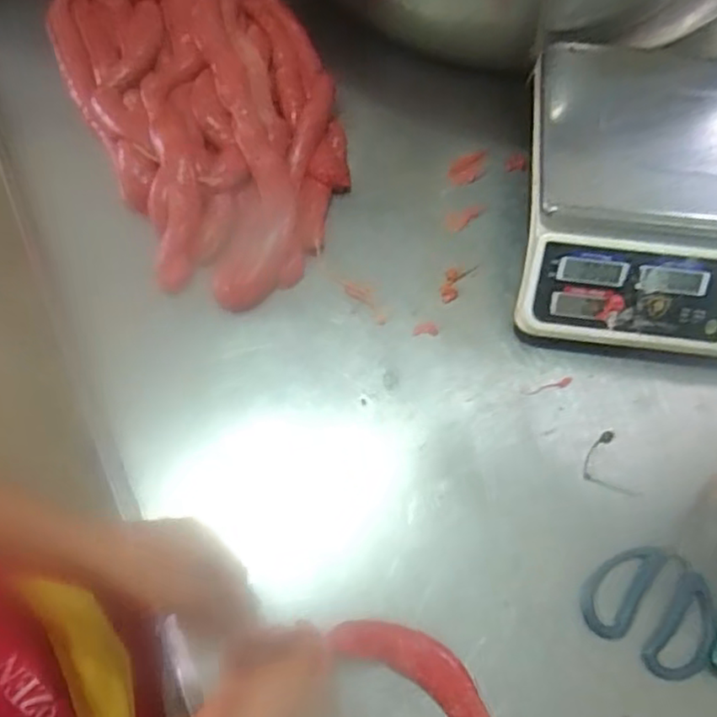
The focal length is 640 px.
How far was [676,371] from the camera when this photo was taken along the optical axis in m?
0.690

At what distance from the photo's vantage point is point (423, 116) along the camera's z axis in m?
0.852

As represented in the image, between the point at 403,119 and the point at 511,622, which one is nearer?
the point at 511,622

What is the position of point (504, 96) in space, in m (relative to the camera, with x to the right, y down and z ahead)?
(0.166, -0.302, 0.821)

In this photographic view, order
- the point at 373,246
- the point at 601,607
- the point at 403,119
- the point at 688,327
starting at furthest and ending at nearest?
the point at 403,119, the point at 373,246, the point at 688,327, the point at 601,607

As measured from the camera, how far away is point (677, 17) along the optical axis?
796 millimetres

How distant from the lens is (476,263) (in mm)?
728

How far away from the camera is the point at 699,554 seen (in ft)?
1.924

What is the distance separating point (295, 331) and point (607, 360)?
0.323m

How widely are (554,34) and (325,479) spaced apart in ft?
1.774

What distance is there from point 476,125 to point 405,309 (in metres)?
0.276

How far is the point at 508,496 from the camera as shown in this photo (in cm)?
61.5

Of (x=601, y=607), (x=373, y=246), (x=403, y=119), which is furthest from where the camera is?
(x=403, y=119)

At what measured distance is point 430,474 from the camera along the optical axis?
62.8cm

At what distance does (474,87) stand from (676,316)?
377mm

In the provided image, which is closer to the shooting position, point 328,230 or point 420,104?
point 328,230

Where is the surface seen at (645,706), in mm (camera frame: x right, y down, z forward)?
(237, 292, 522)

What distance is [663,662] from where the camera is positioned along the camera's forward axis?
21.33 inches

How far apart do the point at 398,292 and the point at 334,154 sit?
0.189 metres

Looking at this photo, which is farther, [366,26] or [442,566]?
[366,26]

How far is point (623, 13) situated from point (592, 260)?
291 mm

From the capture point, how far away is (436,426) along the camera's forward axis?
0.642 m

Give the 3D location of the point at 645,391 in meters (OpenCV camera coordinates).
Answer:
(0.287, 0.039, 0.677)
